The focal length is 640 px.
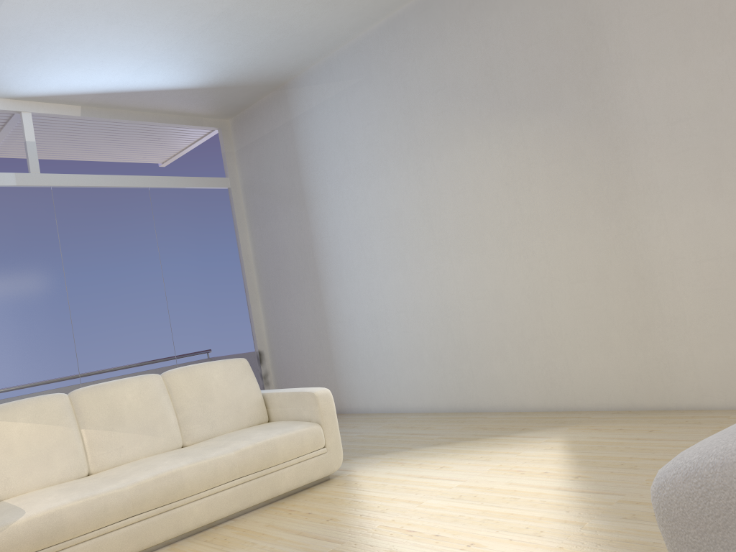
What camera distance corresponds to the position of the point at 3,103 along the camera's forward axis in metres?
6.01

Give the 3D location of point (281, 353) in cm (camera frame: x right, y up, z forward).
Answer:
(-100, -90, 737)

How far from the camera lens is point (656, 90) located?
163 inches

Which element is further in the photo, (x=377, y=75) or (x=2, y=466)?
(x=377, y=75)

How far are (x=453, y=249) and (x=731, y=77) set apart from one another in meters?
2.37

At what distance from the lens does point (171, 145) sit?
26.3ft

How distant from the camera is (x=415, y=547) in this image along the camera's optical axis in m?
2.65

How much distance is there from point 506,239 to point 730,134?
172cm

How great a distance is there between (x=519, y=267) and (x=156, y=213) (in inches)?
158

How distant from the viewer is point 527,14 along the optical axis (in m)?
4.75

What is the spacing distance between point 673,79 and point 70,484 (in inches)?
168

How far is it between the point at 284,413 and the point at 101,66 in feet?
11.9

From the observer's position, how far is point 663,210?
4174 millimetres

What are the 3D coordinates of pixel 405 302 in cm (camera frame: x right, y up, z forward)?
(35, -24, 589)

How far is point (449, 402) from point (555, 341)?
4.06ft

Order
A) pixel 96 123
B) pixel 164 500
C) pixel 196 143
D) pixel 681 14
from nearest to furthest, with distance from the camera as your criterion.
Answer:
pixel 164 500, pixel 681 14, pixel 96 123, pixel 196 143

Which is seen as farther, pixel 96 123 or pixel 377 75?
pixel 96 123

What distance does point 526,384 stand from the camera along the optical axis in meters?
5.04

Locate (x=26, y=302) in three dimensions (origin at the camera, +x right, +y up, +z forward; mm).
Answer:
(-3154, -249, 5895)

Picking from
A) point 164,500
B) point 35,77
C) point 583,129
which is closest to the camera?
point 164,500

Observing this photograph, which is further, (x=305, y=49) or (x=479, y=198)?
(x=305, y=49)

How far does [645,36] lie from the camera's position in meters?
4.16

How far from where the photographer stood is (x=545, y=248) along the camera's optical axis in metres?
4.81
